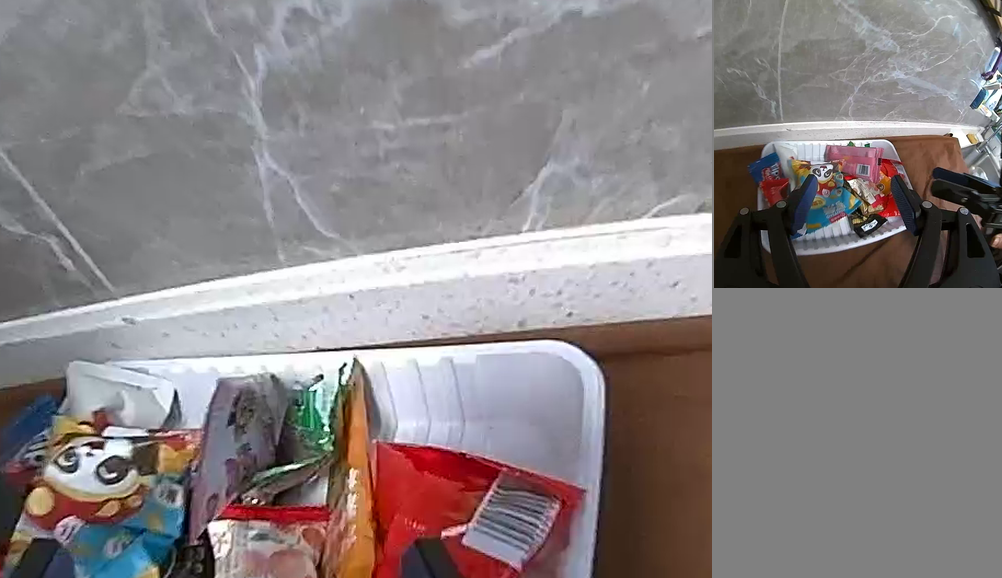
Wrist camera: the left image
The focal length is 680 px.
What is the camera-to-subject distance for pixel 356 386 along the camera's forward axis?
0.251 m

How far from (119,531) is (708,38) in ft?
0.882

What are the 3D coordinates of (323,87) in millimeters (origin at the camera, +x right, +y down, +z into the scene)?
(-10, -74, 238)

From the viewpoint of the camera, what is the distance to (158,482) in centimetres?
23.5

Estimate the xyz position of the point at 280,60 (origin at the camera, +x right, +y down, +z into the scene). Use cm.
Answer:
(-2.4, -8.3, 23.3)

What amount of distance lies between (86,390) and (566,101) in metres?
0.252

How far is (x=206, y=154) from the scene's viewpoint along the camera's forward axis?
0.269 meters

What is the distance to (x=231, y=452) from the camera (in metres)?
0.227

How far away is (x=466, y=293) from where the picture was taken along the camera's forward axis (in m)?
0.276

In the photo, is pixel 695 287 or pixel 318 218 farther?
pixel 318 218

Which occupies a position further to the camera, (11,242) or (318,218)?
(11,242)

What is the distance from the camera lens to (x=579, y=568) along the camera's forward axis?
0.626 ft

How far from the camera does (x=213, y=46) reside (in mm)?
232

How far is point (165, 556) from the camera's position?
0.220 metres

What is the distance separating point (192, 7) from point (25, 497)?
0.638ft

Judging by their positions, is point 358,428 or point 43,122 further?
point 43,122

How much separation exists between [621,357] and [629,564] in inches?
3.53

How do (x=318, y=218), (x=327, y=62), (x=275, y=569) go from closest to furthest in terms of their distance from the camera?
1. (x=275, y=569)
2. (x=327, y=62)
3. (x=318, y=218)

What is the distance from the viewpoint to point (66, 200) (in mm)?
301

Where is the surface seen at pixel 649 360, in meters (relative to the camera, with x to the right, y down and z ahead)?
(0.124, 0.026, 0.263)

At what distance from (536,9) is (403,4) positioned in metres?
0.044

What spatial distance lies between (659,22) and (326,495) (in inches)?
8.07

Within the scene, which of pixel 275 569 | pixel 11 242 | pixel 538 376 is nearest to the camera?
pixel 275 569
